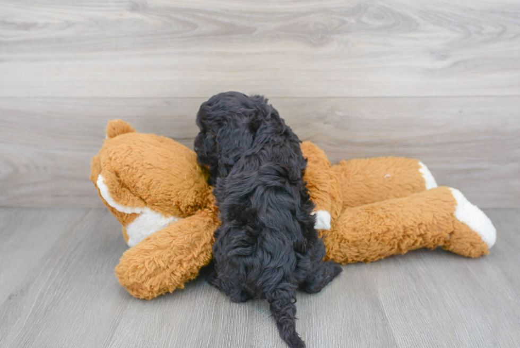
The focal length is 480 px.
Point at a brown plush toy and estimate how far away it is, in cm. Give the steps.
Pixel: (338, 196)
Opposite edges: (103, 200), (488, 219)
Apparent span = √((488 − 103)² + (219 − 200)²) = 385 px
True span ≈ 53.0 cm
Depth = focal length × true span / apparent span = 480 × 53.0 / 385 = 66.1 cm
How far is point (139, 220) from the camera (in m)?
0.64
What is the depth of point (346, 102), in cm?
76.1
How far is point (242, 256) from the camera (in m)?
0.55
